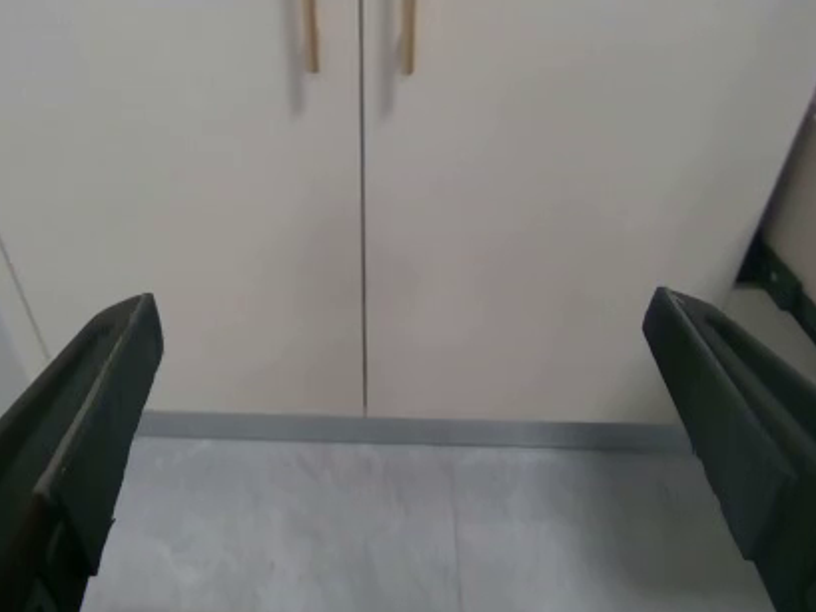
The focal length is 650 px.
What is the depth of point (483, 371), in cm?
85.8
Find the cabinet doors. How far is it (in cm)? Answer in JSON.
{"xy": [523, 176], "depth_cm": 66.8}
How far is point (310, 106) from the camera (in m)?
0.630
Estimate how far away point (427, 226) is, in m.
0.713
